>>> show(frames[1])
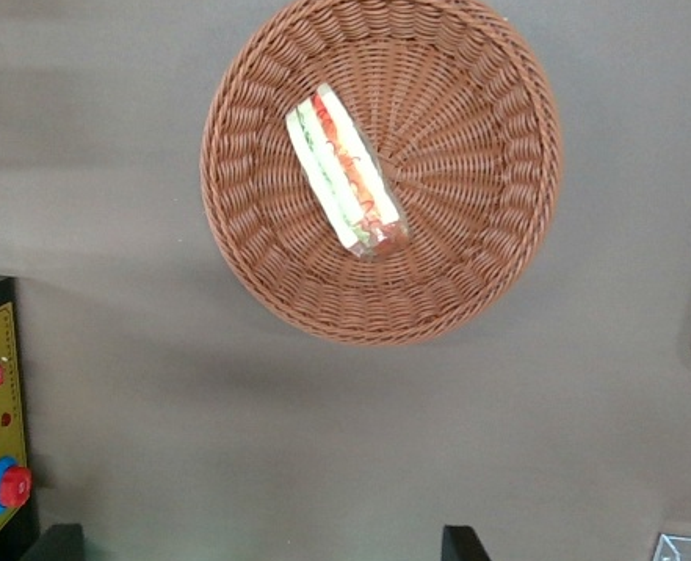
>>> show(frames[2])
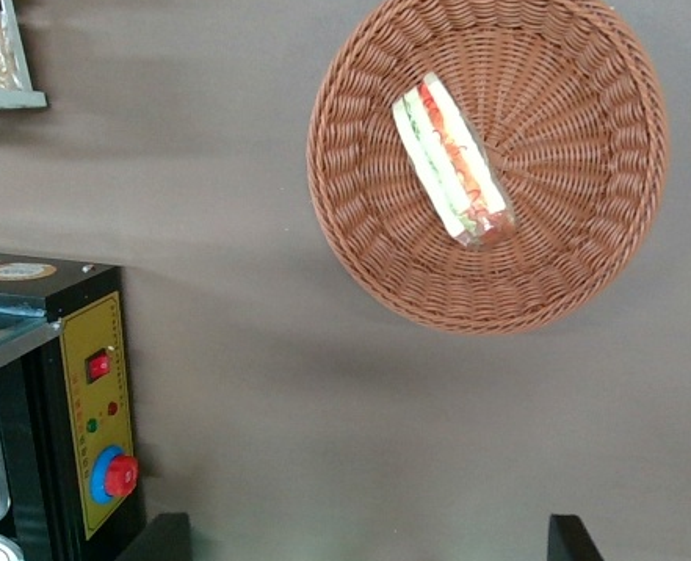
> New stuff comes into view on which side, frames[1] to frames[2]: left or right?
left
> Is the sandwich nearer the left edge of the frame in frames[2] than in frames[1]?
no
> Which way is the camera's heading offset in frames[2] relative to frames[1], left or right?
left
